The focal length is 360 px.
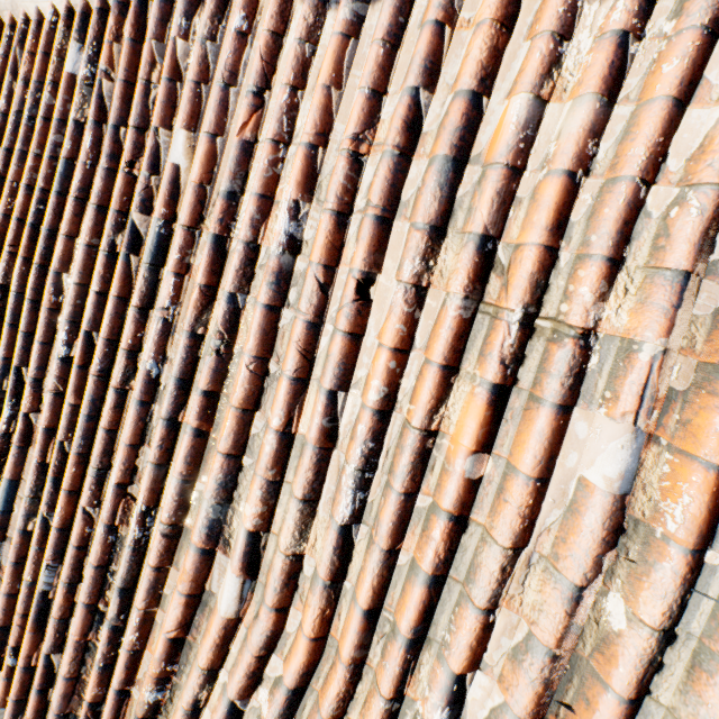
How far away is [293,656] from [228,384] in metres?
1.07

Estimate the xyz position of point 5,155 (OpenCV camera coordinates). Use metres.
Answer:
(-2.37, -1.36, 2.40)

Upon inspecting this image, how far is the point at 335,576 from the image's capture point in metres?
1.29

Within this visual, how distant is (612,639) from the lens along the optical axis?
3.19 feet

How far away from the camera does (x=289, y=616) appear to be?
1400 mm

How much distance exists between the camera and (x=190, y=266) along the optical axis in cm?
169

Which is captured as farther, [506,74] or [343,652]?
[343,652]

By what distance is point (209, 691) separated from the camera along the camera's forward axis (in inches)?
61.9

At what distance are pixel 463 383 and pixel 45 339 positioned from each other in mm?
2406

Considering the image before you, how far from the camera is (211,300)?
5.36ft

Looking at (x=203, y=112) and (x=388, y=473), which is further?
(x=203, y=112)

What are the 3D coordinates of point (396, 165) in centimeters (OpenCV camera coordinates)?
(13, -67, 125)

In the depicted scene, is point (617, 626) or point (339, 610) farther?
point (339, 610)

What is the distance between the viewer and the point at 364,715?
123 cm

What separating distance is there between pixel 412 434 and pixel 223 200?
128 centimetres

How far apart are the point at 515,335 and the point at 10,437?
300cm

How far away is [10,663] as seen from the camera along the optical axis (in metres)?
2.19

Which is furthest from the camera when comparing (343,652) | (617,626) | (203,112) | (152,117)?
(152,117)

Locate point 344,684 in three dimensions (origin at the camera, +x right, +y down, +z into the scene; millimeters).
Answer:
(-52, 1125, 1243)

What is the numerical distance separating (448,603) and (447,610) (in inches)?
0.9

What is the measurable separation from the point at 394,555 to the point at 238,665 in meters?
0.85

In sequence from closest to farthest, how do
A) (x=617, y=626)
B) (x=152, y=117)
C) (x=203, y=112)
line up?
(x=617, y=626), (x=203, y=112), (x=152, y=117)

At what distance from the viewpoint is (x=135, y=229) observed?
1.81 metres
